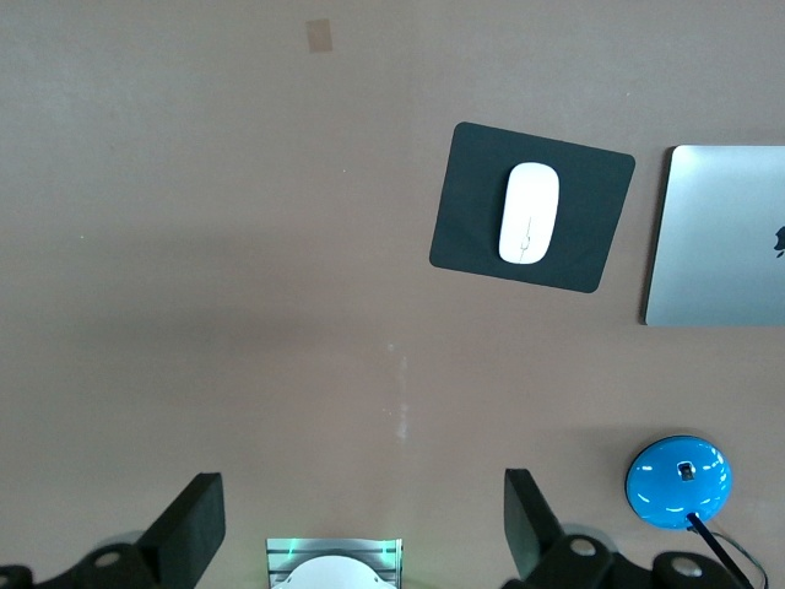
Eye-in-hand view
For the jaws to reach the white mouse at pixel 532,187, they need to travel 158 mm right, 153 mm up and 366 mm forward.
